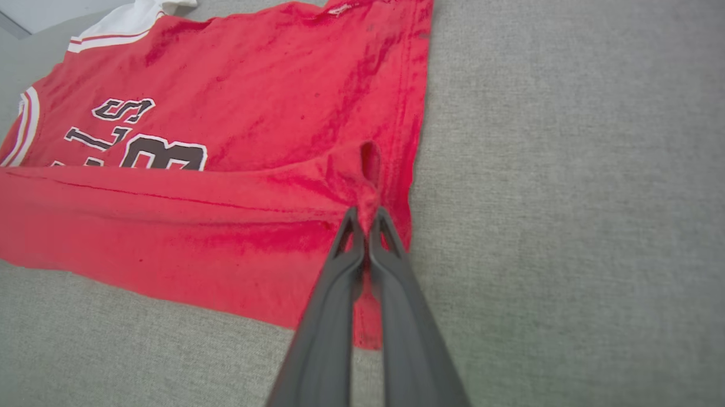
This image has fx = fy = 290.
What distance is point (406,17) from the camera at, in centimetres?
Its depth is about 20 cm.
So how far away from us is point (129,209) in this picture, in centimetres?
I'd say 16 cm.
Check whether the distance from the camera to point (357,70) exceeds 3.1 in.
yes
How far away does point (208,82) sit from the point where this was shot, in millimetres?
It's 223 mm away.
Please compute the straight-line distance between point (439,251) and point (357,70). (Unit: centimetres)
Approximately 13 cm.
